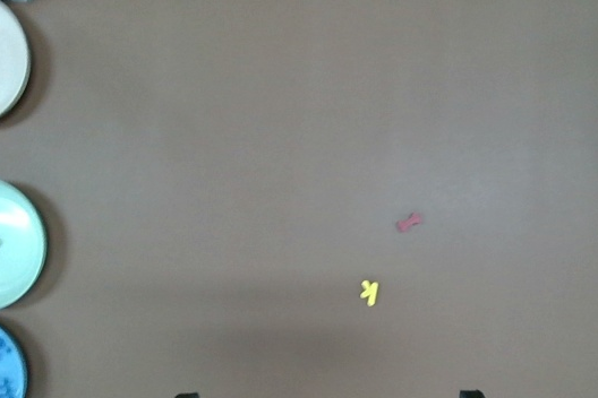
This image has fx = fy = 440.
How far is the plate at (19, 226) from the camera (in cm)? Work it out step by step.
Physical size: about 15.7 cm
Edge pixels: (20, 192), (20, 296)
Apparent size = 296 - 192 = 104 px
Depth = focal length * physical size / apparent size = 440 * 15.7 / 104 = 66.4 cm
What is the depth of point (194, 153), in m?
0.653
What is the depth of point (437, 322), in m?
0.635
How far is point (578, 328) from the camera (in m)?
0.621
